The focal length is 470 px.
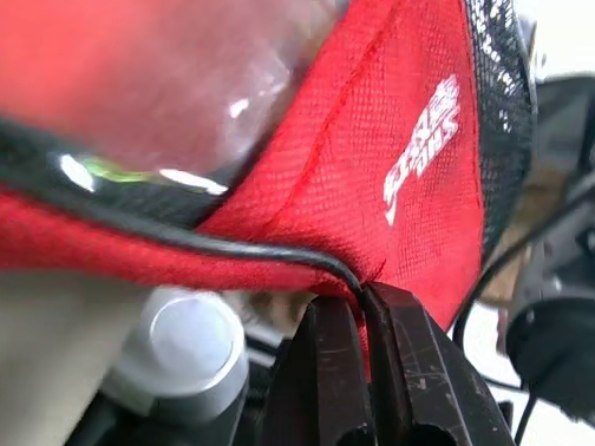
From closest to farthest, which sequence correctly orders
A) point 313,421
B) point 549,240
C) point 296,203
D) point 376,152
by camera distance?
point 313,421, point 296,203, point 376,152, point 549,240

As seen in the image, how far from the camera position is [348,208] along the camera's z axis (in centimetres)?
9.4

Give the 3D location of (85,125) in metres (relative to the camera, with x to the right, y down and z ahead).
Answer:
(-0.035, -0.016, 0.078)

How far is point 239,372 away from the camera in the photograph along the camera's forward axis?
0.325 meters

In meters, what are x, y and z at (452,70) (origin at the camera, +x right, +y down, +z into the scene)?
(0.045, -0.044, 0.136)

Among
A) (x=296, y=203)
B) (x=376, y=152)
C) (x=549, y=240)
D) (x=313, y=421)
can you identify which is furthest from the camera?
(x=549, y=240)

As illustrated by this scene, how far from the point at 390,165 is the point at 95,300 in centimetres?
7.2

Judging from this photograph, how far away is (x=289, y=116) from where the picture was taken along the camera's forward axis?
0.281ft

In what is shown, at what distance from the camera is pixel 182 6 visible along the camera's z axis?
88 mm

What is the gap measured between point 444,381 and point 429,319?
0.54 inches

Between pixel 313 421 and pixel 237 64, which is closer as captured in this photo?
pixel 313 421

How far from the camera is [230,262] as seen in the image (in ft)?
0.247

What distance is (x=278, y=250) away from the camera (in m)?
0.079

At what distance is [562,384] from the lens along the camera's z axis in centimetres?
20.7

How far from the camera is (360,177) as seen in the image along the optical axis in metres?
0.098

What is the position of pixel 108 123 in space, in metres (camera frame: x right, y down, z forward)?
(-0.032, -0.017, 0.080)

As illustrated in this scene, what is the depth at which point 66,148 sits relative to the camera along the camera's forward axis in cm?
7.5

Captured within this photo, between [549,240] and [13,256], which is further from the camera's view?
[549,240]

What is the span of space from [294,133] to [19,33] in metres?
0.045

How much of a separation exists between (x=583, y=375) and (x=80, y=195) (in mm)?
220

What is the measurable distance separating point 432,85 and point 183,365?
25.2 cm

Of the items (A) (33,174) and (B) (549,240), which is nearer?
(A) (33,174)
